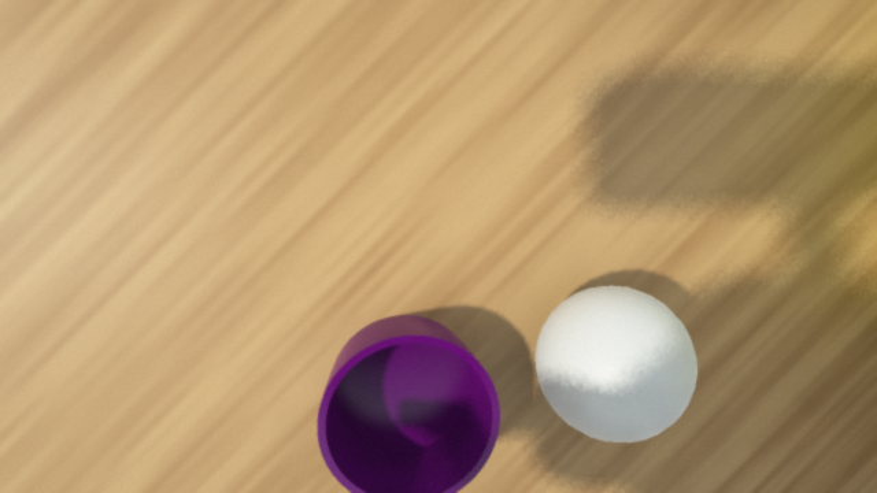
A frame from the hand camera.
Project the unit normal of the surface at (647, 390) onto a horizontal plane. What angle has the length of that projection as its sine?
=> 7 degrees.
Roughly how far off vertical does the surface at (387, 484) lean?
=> 3 degrees.
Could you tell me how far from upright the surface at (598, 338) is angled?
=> 40 degrees.
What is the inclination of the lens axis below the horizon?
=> 79 degrees.
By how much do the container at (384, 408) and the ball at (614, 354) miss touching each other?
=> 1.1 cm.
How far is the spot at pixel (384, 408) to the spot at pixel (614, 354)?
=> 5.9 cm.
